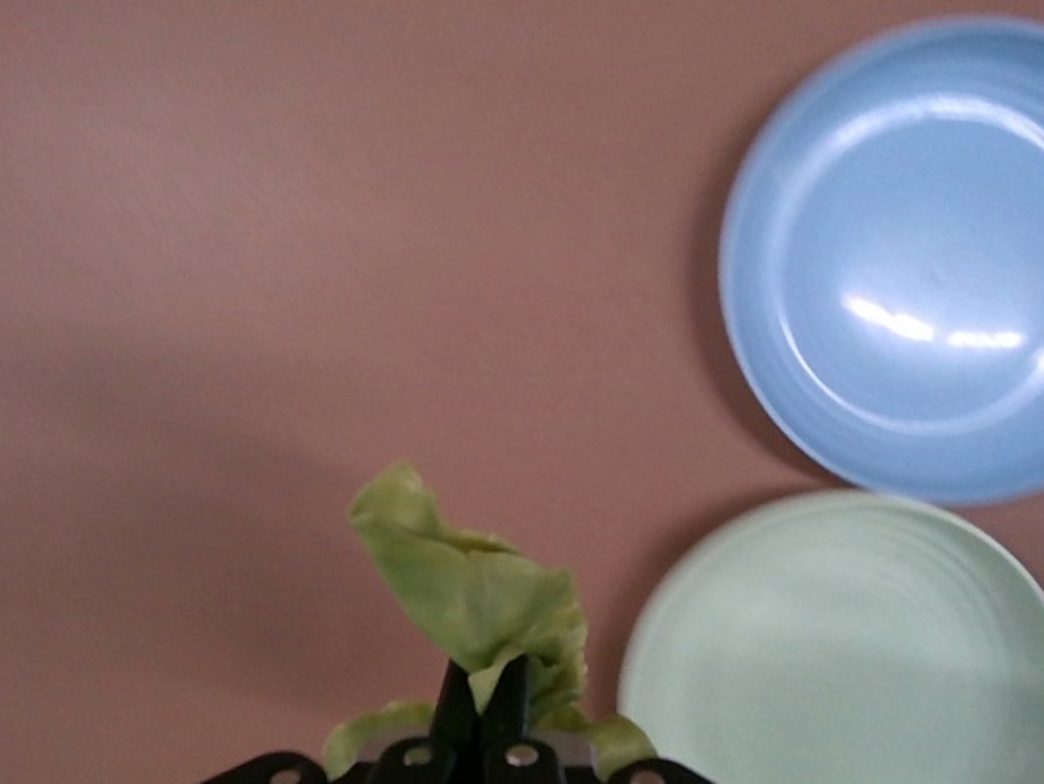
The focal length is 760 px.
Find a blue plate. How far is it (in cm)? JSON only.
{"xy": [941, 231], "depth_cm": 32.5}
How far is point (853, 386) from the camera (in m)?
0.332
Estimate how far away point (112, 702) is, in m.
0.373
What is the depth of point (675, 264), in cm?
33.7
